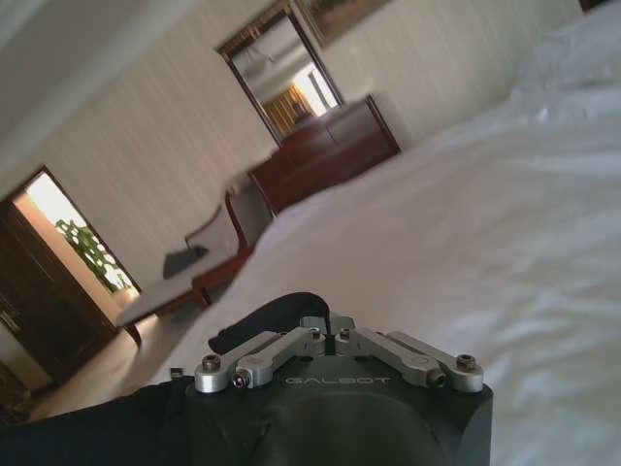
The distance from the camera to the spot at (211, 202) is 3.77 metres.
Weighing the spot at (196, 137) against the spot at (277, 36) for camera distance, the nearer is the spot at (277, 36).
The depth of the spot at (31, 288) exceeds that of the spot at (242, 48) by 0.94 metres.
